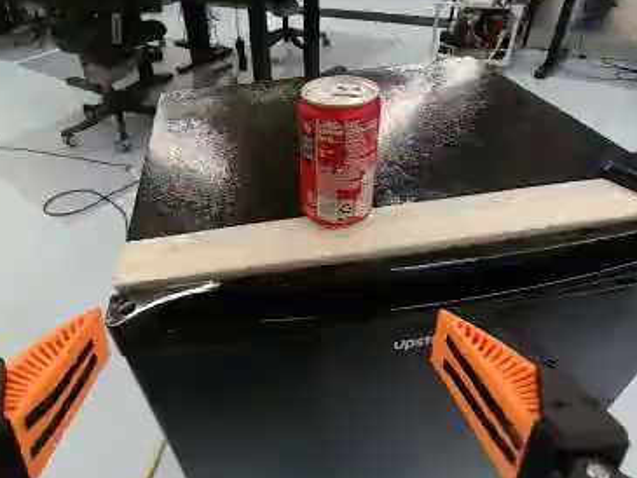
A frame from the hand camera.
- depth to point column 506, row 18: 270 centimeters
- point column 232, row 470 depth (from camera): 41 centimeters
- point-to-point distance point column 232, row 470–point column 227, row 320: 21 centimeters
